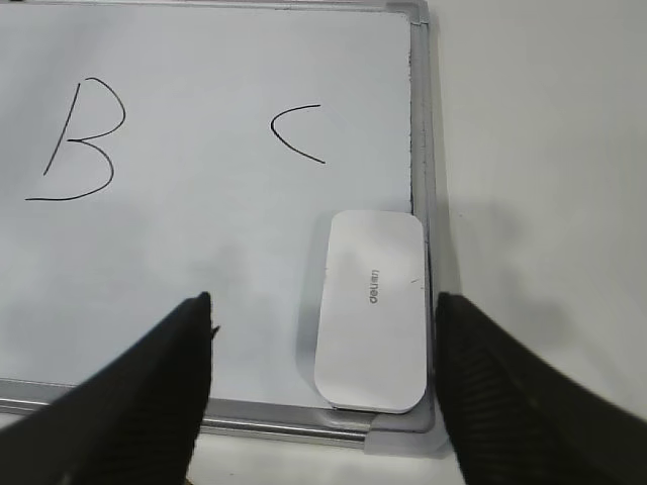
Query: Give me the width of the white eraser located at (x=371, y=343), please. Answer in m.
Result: 0.053 m
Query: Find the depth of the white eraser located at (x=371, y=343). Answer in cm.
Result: 24.0 cm
